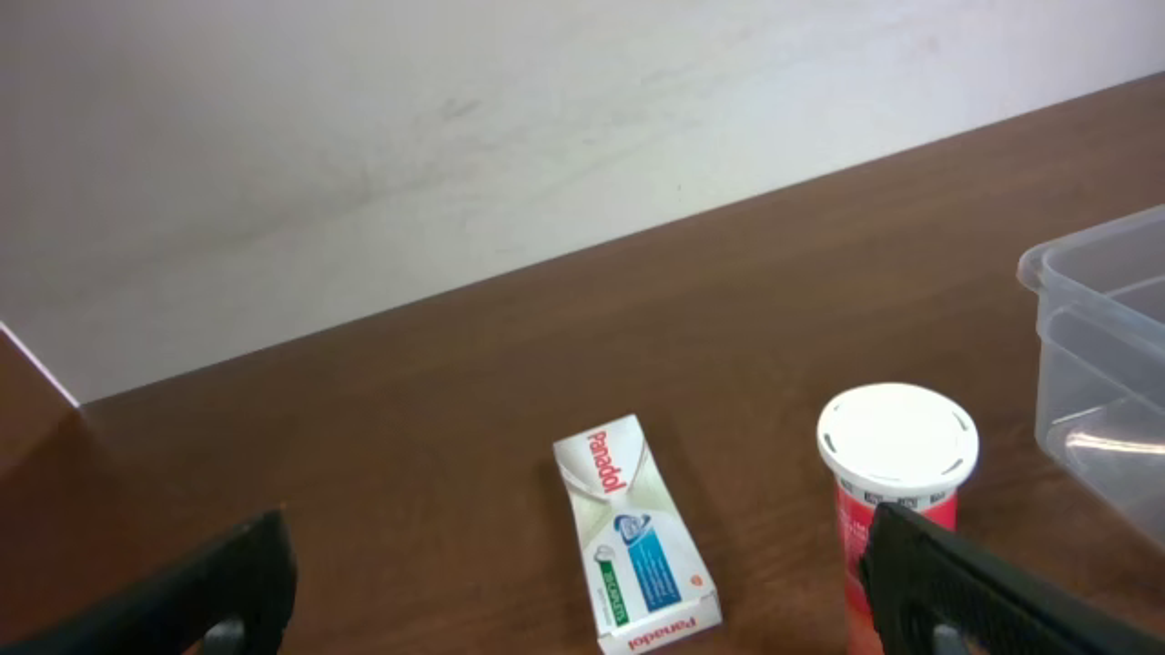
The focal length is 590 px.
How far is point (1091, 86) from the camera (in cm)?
60.0
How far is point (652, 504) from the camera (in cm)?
28.2
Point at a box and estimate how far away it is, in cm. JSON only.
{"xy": [648, 581], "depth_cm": 24.9}
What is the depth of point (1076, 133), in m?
0.533
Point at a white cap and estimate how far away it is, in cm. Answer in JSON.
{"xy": [896, 430], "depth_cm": 14.5}
